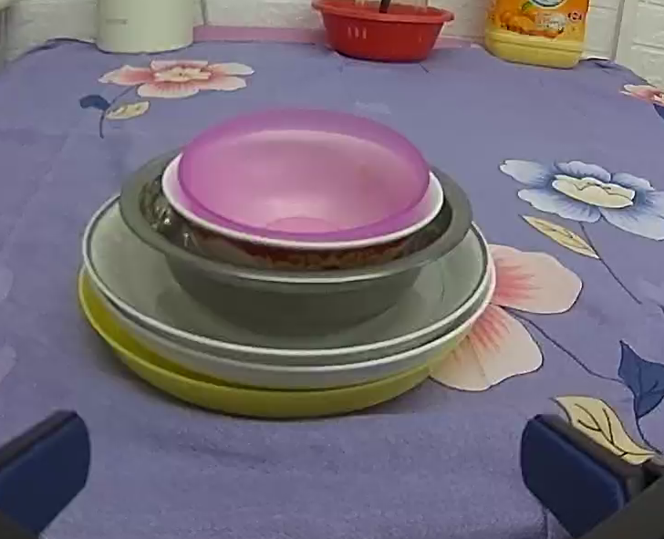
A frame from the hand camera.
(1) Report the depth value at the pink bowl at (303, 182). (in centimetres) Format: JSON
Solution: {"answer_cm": 28.2}
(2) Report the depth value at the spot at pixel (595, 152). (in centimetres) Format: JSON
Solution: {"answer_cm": 55.8}
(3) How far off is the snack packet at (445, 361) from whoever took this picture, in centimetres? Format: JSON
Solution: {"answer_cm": null}
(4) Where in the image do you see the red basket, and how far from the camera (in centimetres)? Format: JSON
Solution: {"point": [381, 26], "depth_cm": 78.3}
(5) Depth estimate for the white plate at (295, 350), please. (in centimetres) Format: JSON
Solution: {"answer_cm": 23.1}
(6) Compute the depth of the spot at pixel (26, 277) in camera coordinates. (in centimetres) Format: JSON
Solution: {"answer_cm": 31.9}
